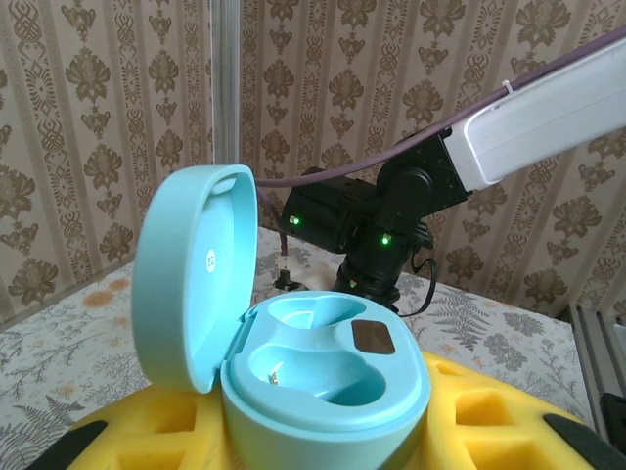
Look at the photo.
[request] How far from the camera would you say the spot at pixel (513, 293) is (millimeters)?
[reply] 703
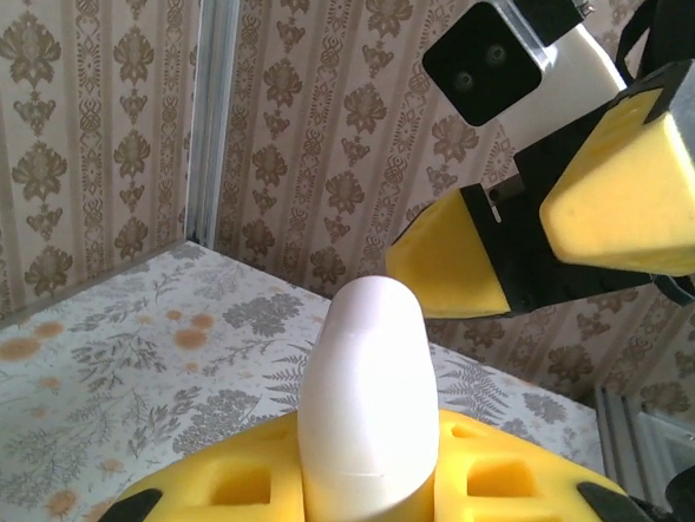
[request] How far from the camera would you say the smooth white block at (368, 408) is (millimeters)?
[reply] 61
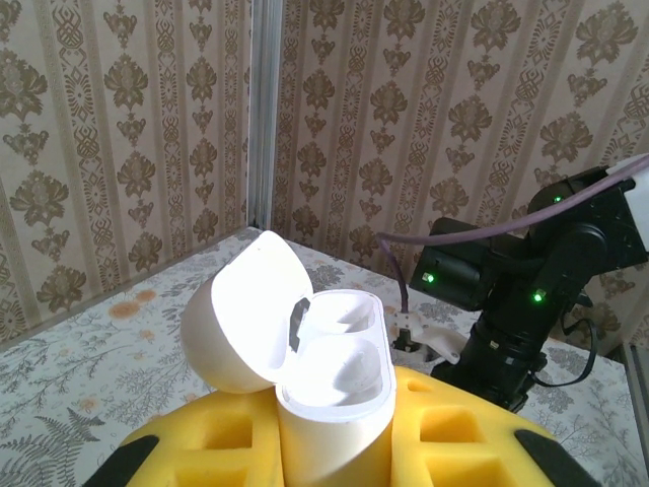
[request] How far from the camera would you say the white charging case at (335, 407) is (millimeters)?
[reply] 64
